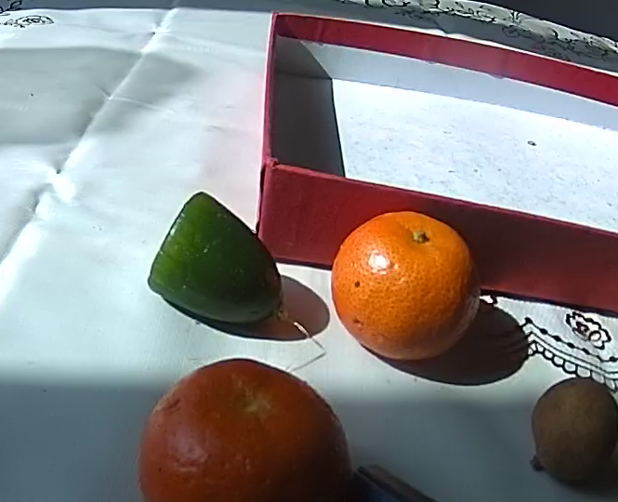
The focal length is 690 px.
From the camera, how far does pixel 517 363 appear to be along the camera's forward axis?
0.210 metres

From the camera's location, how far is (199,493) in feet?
0.405

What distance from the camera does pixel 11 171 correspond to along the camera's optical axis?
0.251m

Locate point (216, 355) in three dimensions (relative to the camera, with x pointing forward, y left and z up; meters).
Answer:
(0.188, 0.025, -0.029)

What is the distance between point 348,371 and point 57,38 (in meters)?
0.297

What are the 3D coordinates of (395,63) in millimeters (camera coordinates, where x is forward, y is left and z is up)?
(376, -51, 103)

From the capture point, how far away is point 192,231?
18.8cm

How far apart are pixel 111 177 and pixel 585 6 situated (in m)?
1.228

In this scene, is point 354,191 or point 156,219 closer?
point 354,191

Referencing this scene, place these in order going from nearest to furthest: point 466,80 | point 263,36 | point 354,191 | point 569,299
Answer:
1. point 354,191
2. point 569,299
3. point 466,80
4. point 263,36

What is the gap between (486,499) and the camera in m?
0.164

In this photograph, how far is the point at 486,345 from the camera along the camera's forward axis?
0.215 m

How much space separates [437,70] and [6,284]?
269 mm

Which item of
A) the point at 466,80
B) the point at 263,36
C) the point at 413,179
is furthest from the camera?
the point at 263,36

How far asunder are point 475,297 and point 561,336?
2.09 inches

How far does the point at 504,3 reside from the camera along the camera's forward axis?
1.241 meters

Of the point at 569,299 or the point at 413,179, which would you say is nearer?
the point at 569,299

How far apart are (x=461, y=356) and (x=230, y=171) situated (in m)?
0.120

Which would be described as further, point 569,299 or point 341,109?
point 341,109

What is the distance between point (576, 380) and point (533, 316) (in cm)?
5.7

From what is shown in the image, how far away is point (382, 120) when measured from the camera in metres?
0.338

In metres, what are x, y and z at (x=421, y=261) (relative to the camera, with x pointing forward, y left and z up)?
(0.187, -0.031, -0.003)

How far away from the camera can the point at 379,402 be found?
186mm
